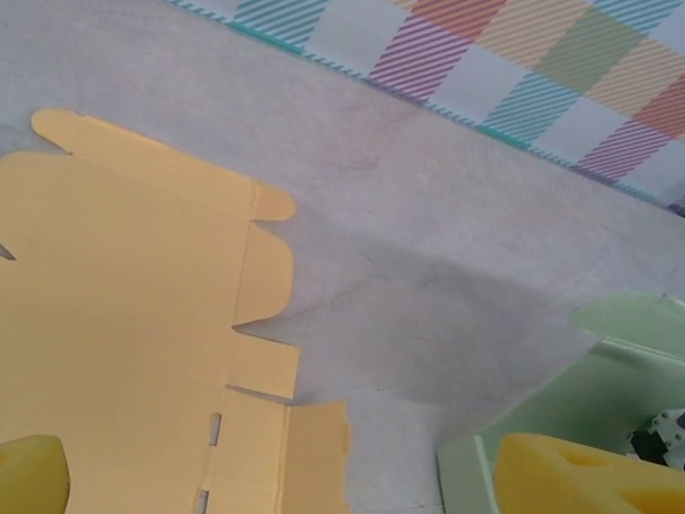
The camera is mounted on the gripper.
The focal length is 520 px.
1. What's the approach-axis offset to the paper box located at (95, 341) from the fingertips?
~188 millimeters
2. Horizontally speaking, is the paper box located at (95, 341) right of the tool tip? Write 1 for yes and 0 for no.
0
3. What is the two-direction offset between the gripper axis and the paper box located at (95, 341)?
108 millimeters to the left / 101 millimeters down
